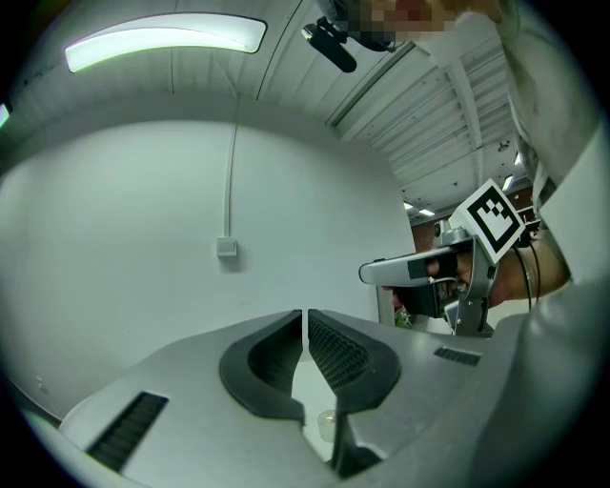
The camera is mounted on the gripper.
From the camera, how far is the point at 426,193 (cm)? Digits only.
310.8

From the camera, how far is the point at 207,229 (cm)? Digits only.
58.6

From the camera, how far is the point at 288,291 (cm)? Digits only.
72.2

